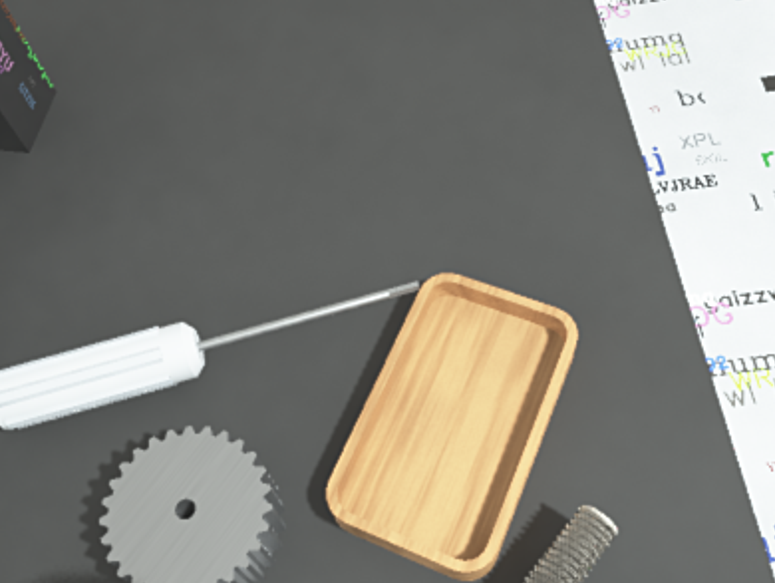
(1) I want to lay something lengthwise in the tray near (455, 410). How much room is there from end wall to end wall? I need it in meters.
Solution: 0.079
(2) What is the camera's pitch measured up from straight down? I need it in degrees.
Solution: 29
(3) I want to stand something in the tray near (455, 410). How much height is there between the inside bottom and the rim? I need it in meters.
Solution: 0.009
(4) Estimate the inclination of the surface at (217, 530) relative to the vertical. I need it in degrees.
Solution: 90
